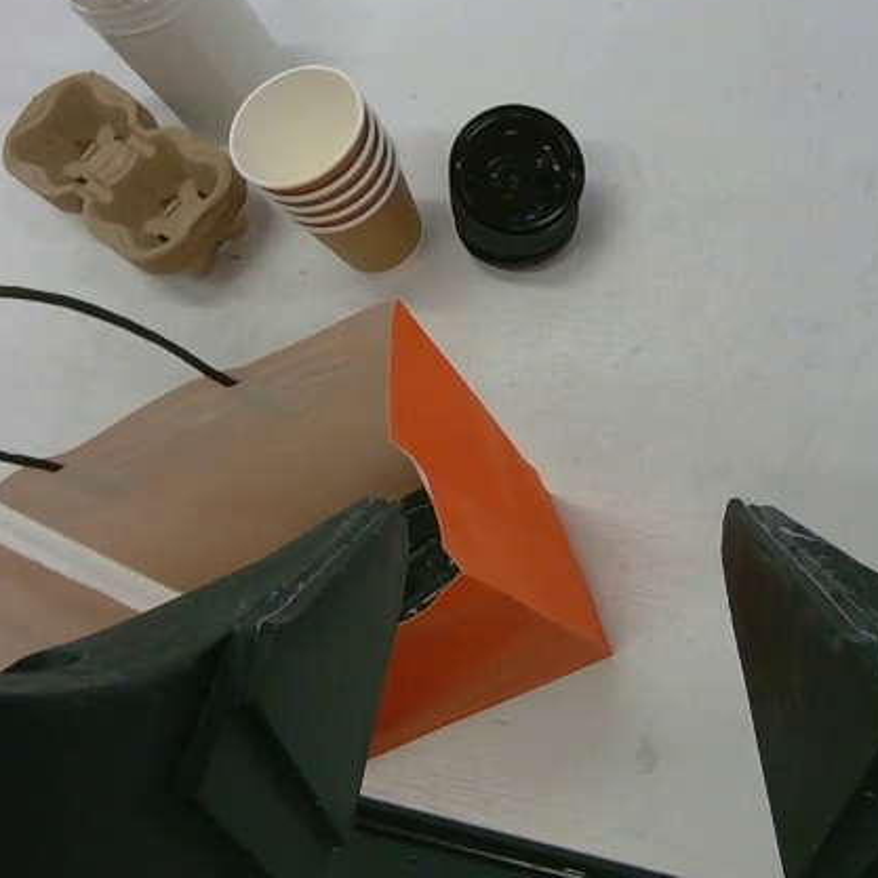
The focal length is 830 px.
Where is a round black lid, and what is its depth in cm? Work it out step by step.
Position in the image: (519, 171)
Endpoints: (516, 106), (516, 266)
Span in pixels = 266 − 106 = 160 px
Physical span ≈ 10.4 cm
Distance = focal length × physical span ÷ span in pixels = 830 × 10.4 ÷ 160 = 54.0 cm
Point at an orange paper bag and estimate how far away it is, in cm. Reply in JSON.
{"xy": [220, 472], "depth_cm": 34.9}
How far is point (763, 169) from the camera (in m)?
0.58
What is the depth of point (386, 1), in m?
0.70
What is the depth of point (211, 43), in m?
0.62
